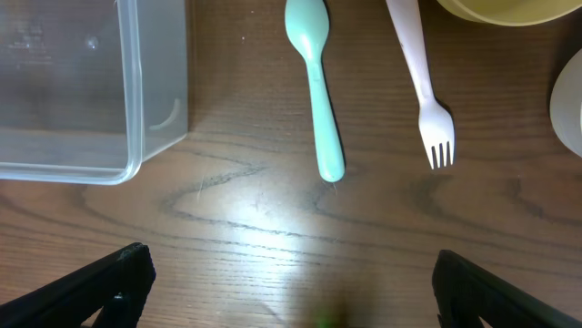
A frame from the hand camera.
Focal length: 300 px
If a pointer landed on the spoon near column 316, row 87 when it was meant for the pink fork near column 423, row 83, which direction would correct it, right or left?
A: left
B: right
B
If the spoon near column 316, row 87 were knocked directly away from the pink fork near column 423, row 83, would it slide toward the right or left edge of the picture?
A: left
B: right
A
